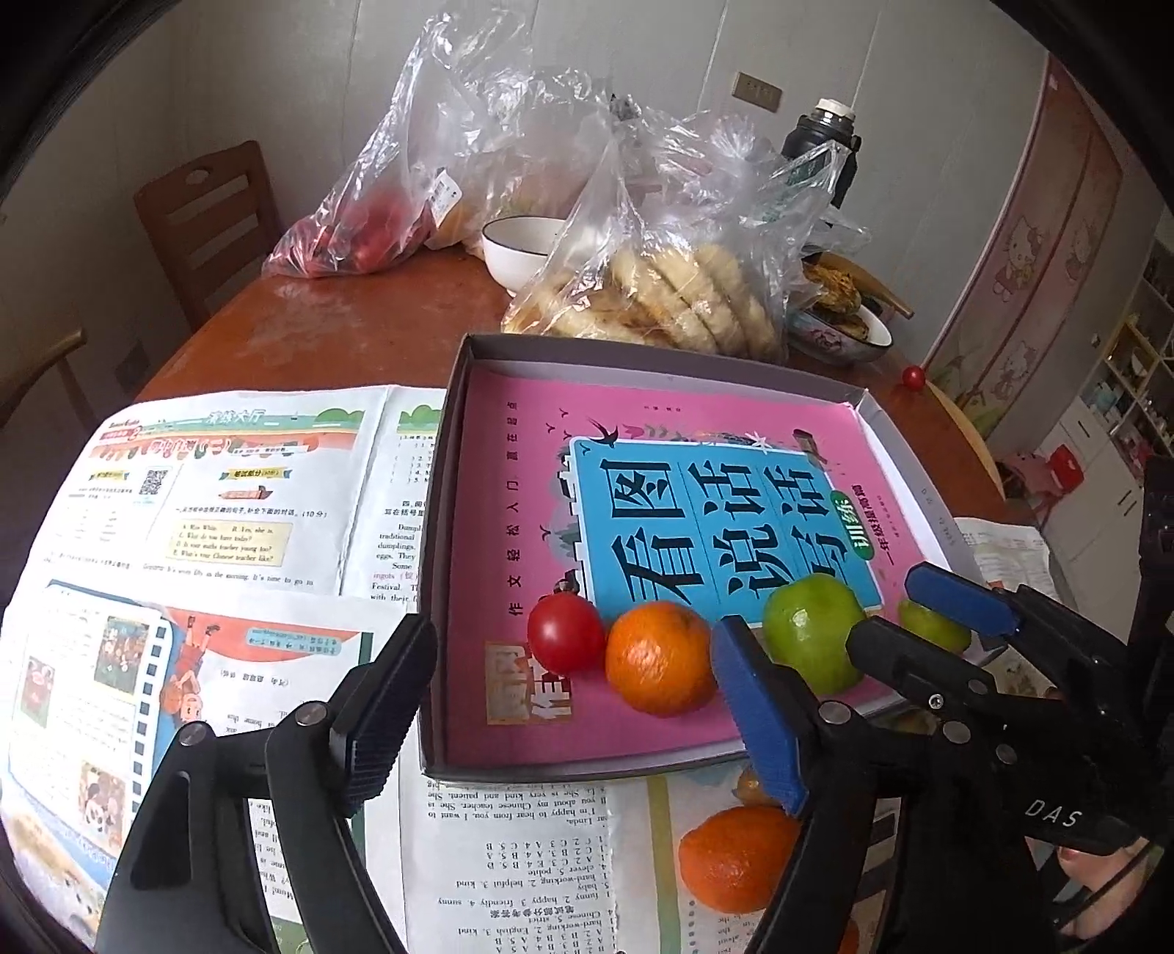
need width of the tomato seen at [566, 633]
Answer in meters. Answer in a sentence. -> The tomato seen at [566, 633] is roughly 0.027 meters across.
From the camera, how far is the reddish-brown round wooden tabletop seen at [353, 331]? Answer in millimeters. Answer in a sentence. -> In camera coordinates, the reddish-brown round wooden tabletop seen at [353, 331] has a depth of 306 millimeters.
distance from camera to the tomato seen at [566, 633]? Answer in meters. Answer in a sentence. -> In this image, the depth of the tomato seen at [566, 633] is roughly 0.147 meters.
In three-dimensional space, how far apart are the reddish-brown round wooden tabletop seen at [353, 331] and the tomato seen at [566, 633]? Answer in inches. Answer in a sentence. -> The actual distance between the reddish-brown round wooden tabletop seen at [353, 331] and the tomato seen at [566, 633] is close to 11.6 inches.
